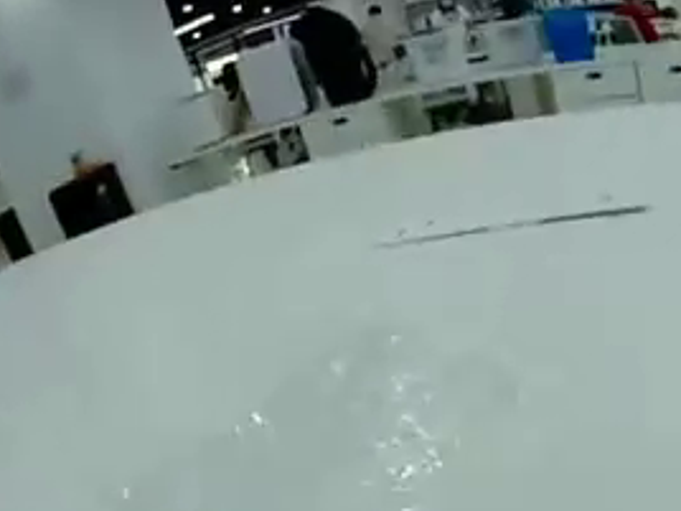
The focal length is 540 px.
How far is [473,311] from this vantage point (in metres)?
0.405

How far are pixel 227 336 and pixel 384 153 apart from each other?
2.274 feet

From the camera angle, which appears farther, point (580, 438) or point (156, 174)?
point (156, 174)

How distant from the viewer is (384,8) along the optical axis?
232.30 inches

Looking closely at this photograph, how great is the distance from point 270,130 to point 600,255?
7.321 ft

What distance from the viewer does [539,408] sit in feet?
0.927

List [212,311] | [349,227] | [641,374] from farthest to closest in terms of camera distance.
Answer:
[349,227], [212,311], [641,374]

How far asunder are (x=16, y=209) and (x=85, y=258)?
211.6 cm

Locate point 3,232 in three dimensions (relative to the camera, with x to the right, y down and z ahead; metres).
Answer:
(-2.139, -0.226, 2.957)

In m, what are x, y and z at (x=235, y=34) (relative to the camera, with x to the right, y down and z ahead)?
(-1.110, -2.450, 5.438)

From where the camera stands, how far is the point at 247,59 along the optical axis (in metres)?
2.458

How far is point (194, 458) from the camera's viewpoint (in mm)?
332

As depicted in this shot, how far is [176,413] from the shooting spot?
39.4 cm

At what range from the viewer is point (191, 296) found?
0.636 metres

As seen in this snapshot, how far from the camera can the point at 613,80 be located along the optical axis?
82.89 inches

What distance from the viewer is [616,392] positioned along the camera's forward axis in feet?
0.895

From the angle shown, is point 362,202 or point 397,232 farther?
point 362,202

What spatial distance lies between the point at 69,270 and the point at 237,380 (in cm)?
84.3

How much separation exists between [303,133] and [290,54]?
0.402m

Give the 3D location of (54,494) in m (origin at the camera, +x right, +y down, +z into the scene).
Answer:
(-0.215, 0.171, 0.330)

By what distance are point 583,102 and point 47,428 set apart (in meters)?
2.391

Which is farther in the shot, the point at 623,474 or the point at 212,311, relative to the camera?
the point at 212,311

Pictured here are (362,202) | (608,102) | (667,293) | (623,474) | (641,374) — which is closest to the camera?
(623,474)
